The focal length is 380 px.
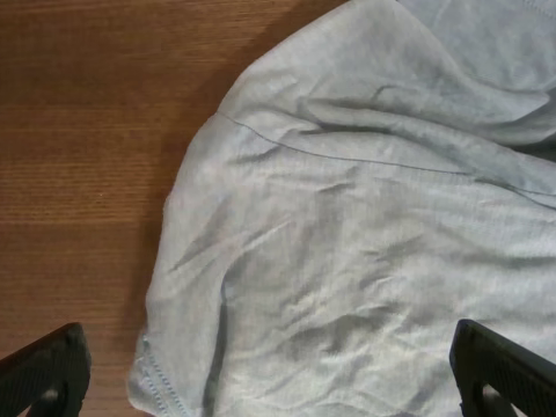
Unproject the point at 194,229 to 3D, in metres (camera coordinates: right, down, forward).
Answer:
(-0.043, 0.011, 0.191)

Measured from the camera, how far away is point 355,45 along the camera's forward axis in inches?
7.65

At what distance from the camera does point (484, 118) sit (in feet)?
0.67

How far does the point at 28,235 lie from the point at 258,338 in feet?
0.45

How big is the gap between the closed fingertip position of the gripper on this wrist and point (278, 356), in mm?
114

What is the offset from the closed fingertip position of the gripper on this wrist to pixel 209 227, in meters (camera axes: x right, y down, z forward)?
(-0.034, -0.024, 0.099)

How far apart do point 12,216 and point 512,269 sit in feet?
0.90

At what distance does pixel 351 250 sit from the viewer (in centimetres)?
20.3

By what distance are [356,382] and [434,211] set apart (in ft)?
0.33

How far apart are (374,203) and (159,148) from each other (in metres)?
0.12

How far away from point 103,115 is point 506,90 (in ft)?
0.72

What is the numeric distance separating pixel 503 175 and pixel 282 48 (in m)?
0.14

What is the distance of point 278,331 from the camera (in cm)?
20.0

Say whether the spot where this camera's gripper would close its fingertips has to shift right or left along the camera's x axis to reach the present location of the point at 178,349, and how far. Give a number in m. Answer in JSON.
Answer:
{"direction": "left", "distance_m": 0.048}

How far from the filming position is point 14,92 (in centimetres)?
20.4

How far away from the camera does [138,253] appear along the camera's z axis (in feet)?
0.67

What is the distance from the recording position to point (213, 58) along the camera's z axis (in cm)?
20.5

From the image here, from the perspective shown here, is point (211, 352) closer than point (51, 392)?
No

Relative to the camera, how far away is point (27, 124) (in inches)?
8.02

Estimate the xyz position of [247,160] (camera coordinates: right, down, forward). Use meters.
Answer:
(-0.016, -0.025, 0.195)

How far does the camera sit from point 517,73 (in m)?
0.20

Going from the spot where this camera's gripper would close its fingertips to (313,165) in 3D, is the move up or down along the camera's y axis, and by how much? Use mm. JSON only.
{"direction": "up", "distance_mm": 57}

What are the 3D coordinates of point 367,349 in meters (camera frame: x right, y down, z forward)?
(0.048, 0.076, 0.202)

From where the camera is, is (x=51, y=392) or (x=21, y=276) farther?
(x=21, y=276)
